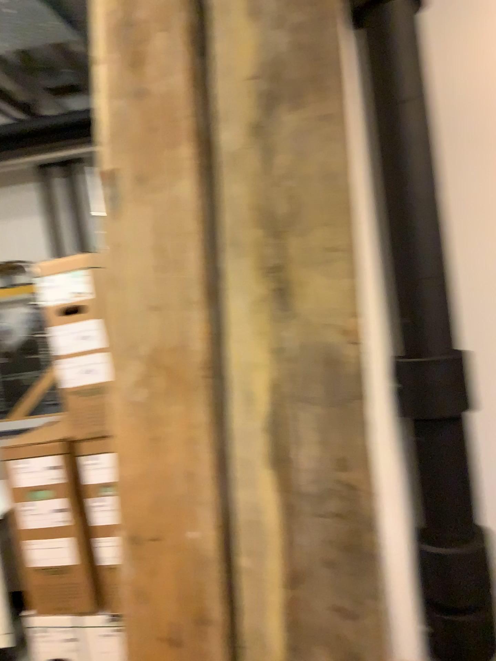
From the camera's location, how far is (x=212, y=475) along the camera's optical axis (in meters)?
1.11

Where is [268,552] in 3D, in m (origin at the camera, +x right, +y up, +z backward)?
(0.04, -0.43, -1.04)

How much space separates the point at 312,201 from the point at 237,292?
22cm

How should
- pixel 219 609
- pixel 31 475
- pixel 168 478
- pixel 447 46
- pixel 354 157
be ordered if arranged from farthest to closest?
pixel 31 475, pixel 447 46, pixel 168 478, pixel 219 609, pixel 354 157

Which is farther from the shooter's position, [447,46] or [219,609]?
[447,46]

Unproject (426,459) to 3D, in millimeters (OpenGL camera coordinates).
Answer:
(500, -380, -1530)

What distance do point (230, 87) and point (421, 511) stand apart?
1138 millimetres

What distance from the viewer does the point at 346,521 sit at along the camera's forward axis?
1.03 meters

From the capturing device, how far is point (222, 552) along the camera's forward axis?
3.57ft

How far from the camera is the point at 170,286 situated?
3.90 ft

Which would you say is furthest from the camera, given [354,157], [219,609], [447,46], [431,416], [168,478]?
[447,46]

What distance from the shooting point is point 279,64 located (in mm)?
1081

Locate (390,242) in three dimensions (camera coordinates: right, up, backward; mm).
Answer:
(321, 181, -1231)

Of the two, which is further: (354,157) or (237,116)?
(237,116)

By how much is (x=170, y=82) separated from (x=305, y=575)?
1035mm

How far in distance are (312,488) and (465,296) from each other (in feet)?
2.59

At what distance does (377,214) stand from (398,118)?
482mm

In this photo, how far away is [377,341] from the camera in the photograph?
1.07m

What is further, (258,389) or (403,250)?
(403,250)

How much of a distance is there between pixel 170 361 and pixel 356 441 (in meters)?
0.44

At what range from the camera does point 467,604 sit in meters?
1.62

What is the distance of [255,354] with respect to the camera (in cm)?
107

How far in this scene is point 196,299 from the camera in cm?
114
